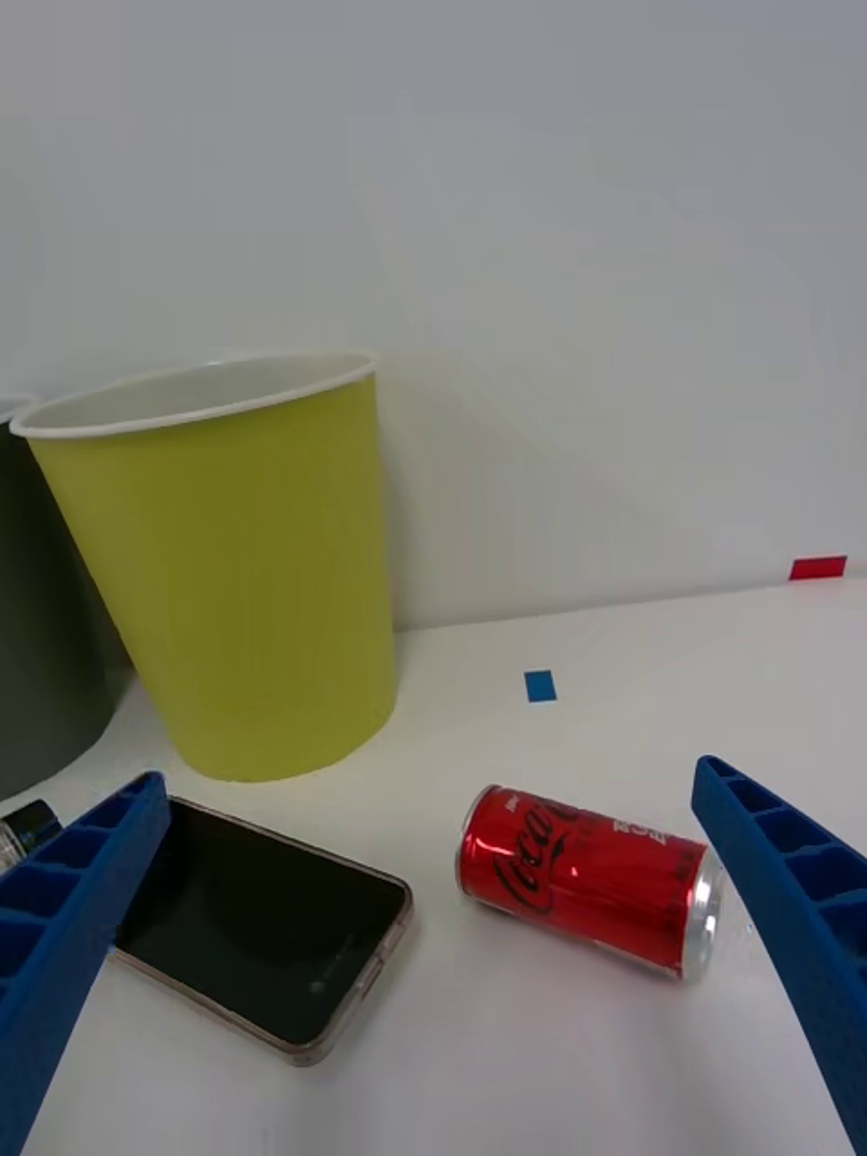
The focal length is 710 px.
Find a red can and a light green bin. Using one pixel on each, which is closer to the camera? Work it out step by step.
Red can: pixel (589, 880), depth ~ 28.7 cm
Light green bin: pixel (235, 578), depth ~ 37.4 cm
Compare the depths: 28.7 < 37.4
Closer to the camera: red can
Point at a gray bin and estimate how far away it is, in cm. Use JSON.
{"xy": [47, 631], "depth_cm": 45.1}
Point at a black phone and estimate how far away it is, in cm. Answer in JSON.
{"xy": [255, 923], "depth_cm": 29.5}
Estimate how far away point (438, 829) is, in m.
0.382
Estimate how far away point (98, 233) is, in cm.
46.1
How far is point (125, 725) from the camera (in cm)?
51.2
